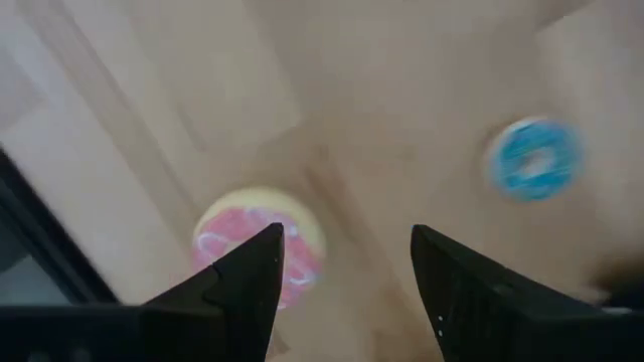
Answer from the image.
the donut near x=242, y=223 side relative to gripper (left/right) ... Left.
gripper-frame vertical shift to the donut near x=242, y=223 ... Down 4.2 cm.
